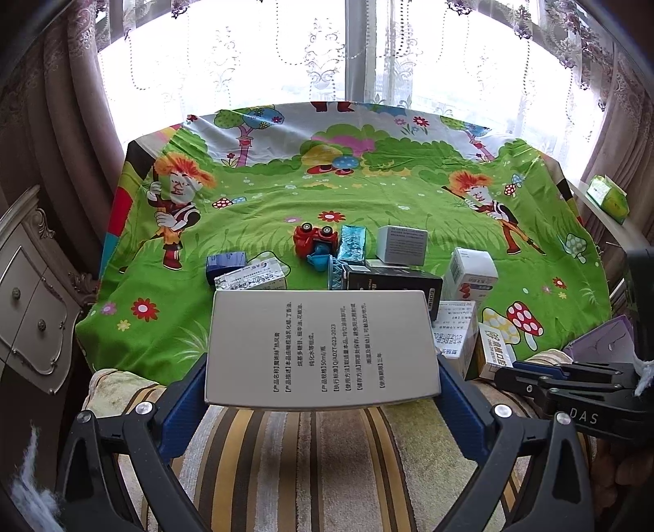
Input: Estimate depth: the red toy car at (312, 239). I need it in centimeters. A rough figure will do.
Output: ~29 centimeters
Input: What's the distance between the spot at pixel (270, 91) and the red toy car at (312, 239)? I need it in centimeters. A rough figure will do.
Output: ~49 centimeters
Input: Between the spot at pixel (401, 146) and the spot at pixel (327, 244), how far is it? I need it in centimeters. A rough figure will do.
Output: ~39 centimeters
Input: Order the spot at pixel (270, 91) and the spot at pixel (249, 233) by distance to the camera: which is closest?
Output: the spot at pixel (249, 233)
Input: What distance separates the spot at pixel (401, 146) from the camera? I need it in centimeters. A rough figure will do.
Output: ~51 centimeters
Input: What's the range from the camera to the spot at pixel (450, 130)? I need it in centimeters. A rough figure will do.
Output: ~52 centimeters
